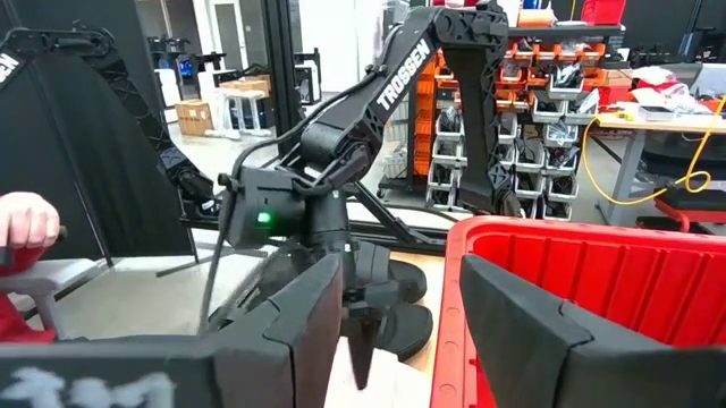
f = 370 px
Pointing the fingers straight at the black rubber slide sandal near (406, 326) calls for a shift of 0.043 m right and 0.264 m down.
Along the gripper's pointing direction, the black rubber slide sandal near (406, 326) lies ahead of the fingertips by 0.299 m.
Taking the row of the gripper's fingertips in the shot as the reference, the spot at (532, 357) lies below it.
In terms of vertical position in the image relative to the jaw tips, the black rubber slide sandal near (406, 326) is further down.
